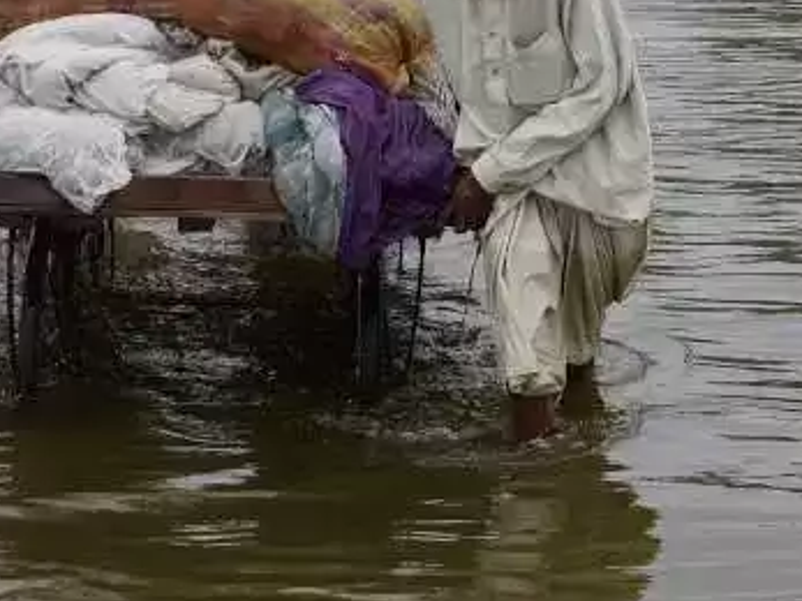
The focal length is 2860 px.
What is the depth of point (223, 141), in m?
5.652
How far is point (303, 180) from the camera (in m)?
5.531
